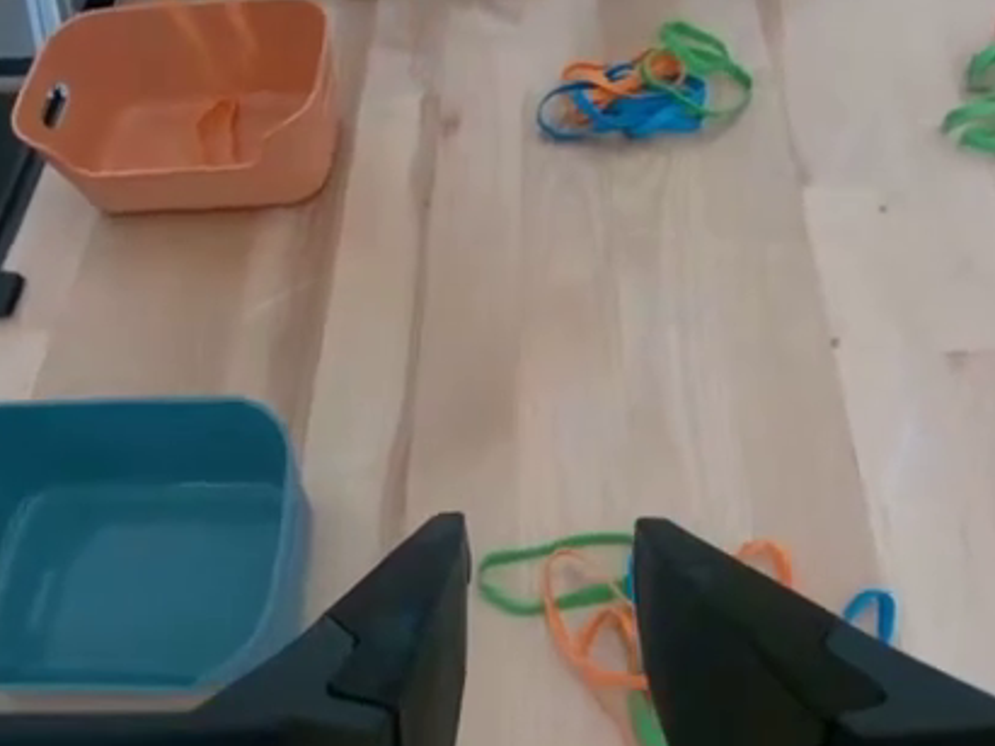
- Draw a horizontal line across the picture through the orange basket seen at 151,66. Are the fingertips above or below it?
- Below
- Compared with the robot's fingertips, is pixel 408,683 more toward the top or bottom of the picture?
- Bottom
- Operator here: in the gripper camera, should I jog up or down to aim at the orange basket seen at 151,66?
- Up
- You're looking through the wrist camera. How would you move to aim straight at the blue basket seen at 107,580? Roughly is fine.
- 17 cm left; 12 cm down
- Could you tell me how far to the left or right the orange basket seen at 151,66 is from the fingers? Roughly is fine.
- 20 cm left
